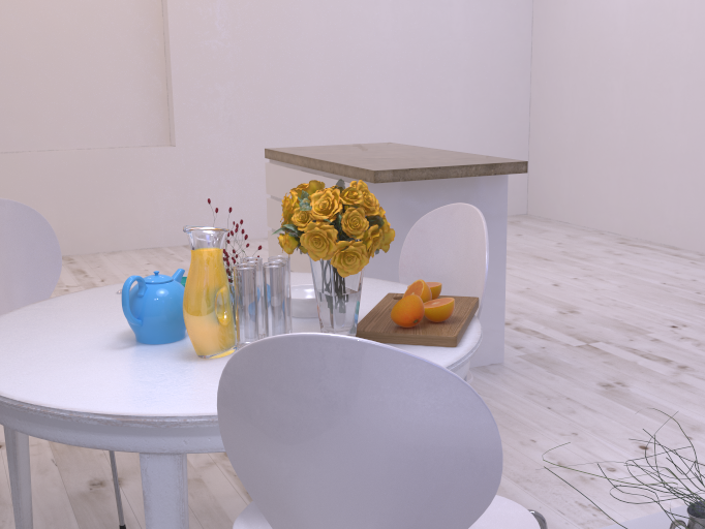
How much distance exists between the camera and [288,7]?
21.5 feet

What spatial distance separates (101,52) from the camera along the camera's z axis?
6204 millimetres

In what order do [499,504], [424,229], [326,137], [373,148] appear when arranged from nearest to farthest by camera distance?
[499,504] → [424,229] → [373,148] → [326,137]

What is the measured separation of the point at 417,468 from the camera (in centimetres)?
124

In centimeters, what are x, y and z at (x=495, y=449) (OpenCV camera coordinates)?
(19, 25, 124)

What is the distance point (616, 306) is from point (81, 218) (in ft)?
11.7

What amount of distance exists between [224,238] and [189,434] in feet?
1.38

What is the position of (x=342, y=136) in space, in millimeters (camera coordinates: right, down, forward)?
(-72, -955, 6891)

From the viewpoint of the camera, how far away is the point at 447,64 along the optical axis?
7.15 m

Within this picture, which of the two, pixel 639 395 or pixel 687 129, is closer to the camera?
pixel 639 395

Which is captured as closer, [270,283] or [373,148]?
[270,283]

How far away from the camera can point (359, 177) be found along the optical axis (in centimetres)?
336

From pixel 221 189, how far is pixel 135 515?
4247 millimetres

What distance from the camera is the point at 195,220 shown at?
6.54m

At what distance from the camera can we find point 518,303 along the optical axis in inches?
187

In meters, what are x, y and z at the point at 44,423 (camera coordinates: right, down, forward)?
(-0.54, 0.28, 1.62)

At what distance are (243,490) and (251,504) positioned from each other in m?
1.11

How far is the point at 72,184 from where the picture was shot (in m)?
6.14

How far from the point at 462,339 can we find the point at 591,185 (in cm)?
529

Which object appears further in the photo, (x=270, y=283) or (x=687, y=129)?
(x=687, y=129)

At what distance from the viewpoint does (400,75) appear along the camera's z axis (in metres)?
7.00

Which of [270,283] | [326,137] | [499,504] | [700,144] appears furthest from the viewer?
[326,137]

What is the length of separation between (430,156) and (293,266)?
31.9 inches
